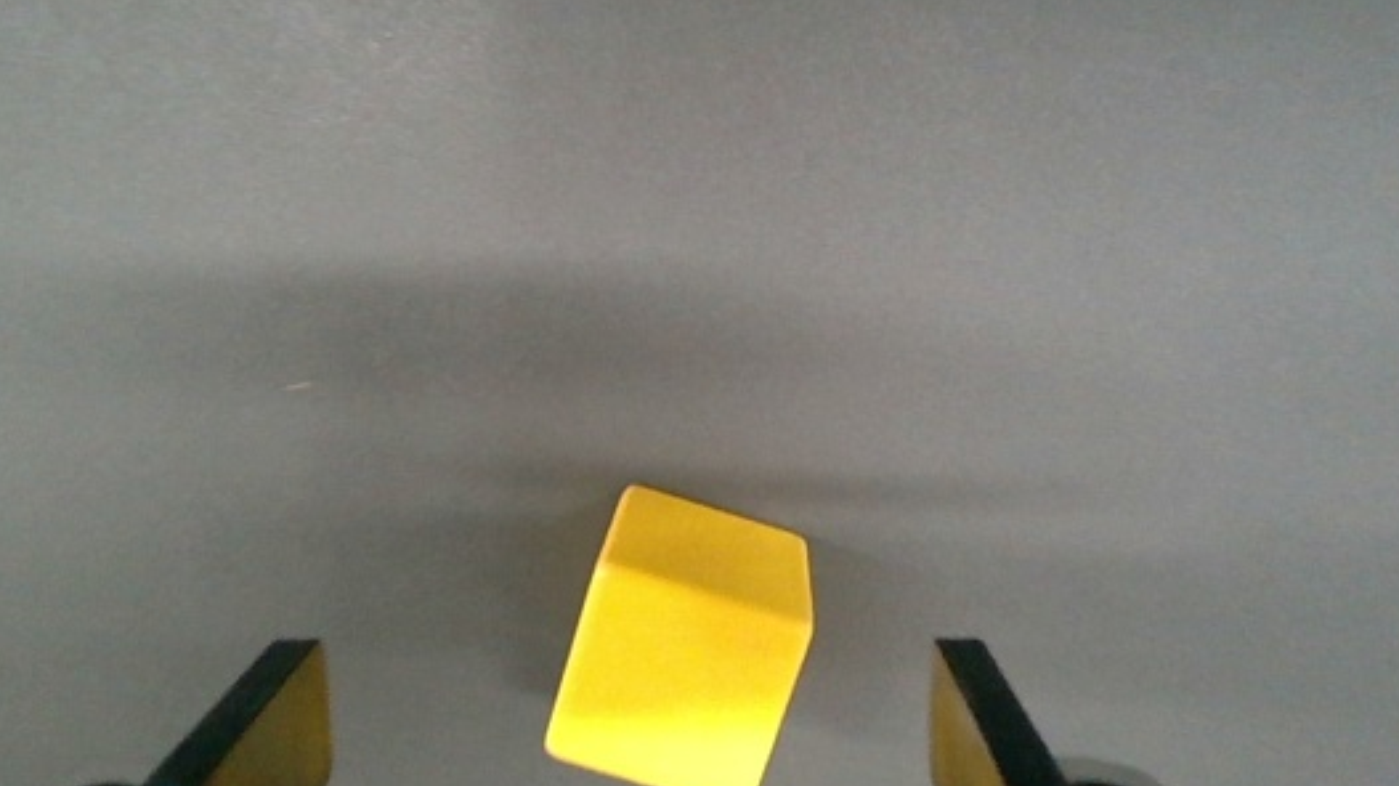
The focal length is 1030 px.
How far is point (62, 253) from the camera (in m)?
0.273
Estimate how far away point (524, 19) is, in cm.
25.3
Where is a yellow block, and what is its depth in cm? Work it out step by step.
Location: (688, 646)
Endpoints: (648, 784), (729, 514)
Span in pixels = √((729 − 648)² + (784 − 514)²) = 282 px
Actual span ≈ 6.6 cm
Depth = focal length × actual span / span in pixels = 1030 × 6.6 / 282 = 24.1 cm
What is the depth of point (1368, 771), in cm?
27.1
